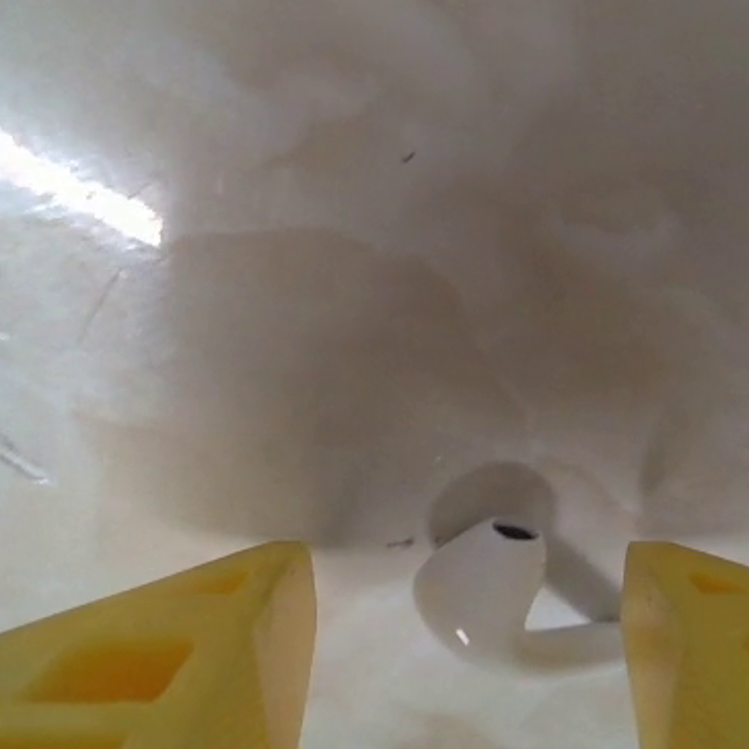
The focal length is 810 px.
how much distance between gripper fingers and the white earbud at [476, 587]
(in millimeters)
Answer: 8 mm.
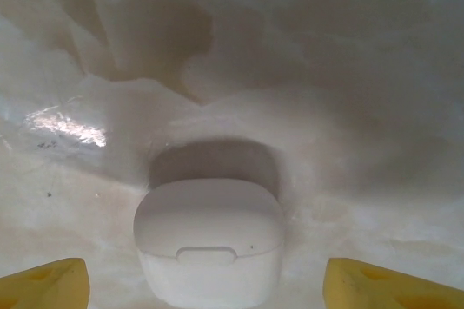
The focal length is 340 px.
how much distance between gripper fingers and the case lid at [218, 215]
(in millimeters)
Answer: 17 mm.
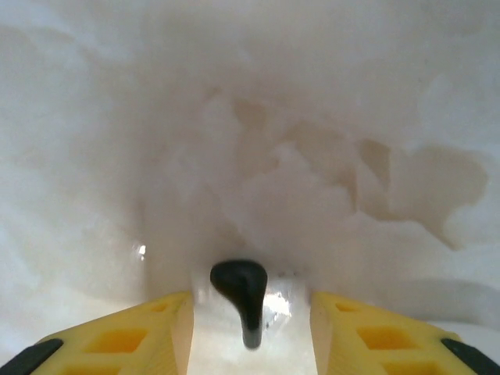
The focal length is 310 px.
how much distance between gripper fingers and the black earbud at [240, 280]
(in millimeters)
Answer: 9 mm.
